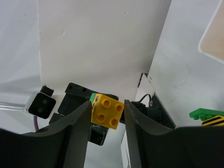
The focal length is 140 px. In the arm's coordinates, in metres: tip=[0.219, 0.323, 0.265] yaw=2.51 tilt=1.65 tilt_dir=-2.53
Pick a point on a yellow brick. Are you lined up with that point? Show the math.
Yellow brick: at (107, 111)
Where the gripper would land, going straight down: (108, 103)
Offset right in the picture ≈ -0.005 m
Offset up in the picture ≈ -0.009 m
Picture right, in the arm's axes = (cos(yaw), sin(yaw)) = (cos(2.51), sin(2.51)) = (-0.807, 0.590)
Picture up, in the arm's axes = (-sin(yaw), cos(yaw)) = (-0.590, -0.807)
Move = offset right × picture right + offset up × picture up = -0.005 × (-0.807, 0.590) + (-0.009) × (-0.590, -0.807) = (0.009, 0.004) m
New position = tip + move = (0.219, 0.323) + (0.009, 0.004) = (0.228, 0.327) m
Length of the move = √(0.009² + 0.004²) = 0.010 m
Lined up (within 0.02 m)? 0.010 < 0.02, so yes
